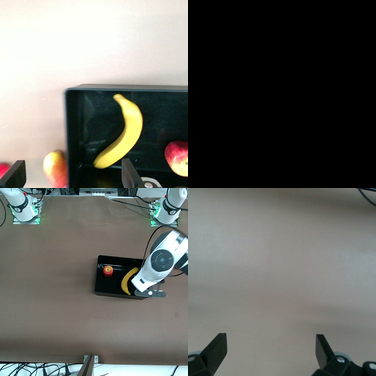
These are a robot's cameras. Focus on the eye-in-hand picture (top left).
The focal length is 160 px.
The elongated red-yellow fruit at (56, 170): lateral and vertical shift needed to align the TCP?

6.1 cm to the left / 12.9 cm down

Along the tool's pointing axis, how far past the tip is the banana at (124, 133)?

20.9 cm

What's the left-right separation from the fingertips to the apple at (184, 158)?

21.4 cm to the right

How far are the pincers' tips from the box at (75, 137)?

21.3 cm

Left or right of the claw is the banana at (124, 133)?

right

